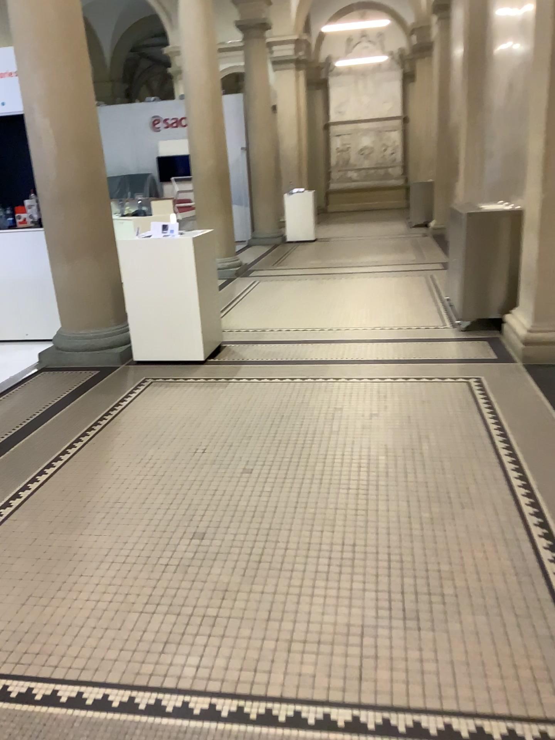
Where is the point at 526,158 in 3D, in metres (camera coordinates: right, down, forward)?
(1.79, -1.45, 4.38)

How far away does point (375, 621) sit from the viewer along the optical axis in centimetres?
200

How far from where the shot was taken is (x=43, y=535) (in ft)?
8.61

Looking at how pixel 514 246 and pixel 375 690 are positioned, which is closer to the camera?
pixel 375 690

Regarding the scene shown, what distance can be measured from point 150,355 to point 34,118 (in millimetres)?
1962

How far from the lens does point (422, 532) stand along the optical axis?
8.13 feet

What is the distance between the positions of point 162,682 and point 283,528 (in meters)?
0.88

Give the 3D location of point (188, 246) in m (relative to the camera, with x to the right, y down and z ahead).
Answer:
(-0.68, -0.89, 4.70)

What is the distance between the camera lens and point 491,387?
158 inches

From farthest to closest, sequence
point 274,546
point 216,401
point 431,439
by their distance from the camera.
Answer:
point 216,401
point 431,439
point 274,546

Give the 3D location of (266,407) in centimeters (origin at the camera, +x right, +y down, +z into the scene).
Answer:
(-7, 29, 392)

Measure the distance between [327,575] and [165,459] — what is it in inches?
52.0

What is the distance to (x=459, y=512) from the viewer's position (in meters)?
2.60

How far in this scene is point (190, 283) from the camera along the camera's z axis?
4762mm

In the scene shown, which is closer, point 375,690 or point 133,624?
point 375,690

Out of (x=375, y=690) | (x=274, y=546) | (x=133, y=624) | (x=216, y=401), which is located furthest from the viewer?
(x=216, y=401)

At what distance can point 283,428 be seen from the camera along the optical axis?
3596 millimetres

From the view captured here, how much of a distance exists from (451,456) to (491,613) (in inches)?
45.7

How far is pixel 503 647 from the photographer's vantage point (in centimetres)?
186

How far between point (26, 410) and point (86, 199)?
1.76 m

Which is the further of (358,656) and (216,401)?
(216,401)

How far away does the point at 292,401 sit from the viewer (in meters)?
4.00

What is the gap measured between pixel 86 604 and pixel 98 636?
0.60 feet
